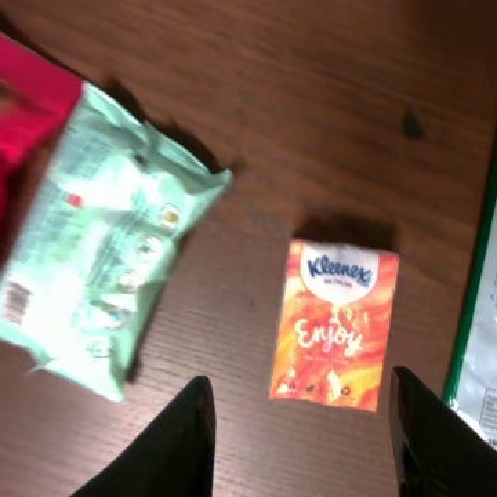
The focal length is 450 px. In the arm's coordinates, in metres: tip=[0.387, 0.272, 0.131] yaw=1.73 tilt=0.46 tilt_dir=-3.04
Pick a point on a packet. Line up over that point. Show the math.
Packet: at (333, 329)
Going straight down, the gripper lands at: (286, 330)
Offset right in the picture ≈ 0.021 m
Offset up in the picture ≈ 0.001 m
Picture right, in the arm's axes = (cos(yaw), sin(yaw)) = (cos(1.73), sin(1.73)) = (-0.159, 0.987)
Picture up, in the arm's axes = (-sin(yaw), cos(yaw)) = (-0.987, -0.159)
Move = offset right · picture right + offset up · picture up = 0.021 · (-0.159, 0.987) + 0.001 · (-0.987, -0.159) = (-0.004, 0.021) m
Target = tip + move = (0.387, 0.272) + (-0.004, 0.021) = (0.383, 0.293) m
Length of the move = √((-0.004)² + 0.021²) = 0.021 m
Lined up before the move (within 0.02 m)? 0.021 ≥ 0.02, so no
